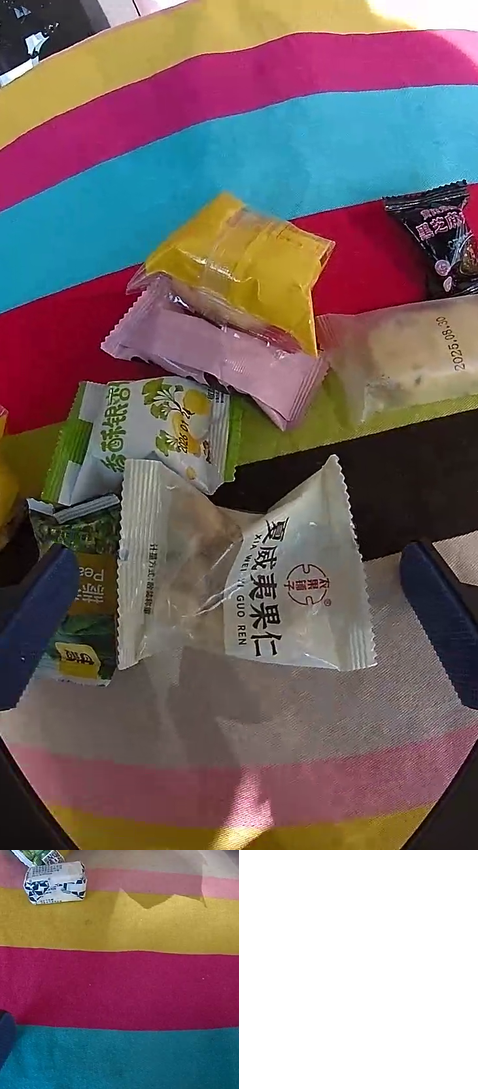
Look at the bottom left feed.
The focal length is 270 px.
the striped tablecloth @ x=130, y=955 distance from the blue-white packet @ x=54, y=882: 5.9 centimeters
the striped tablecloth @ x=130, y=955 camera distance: 14.2 centimeters
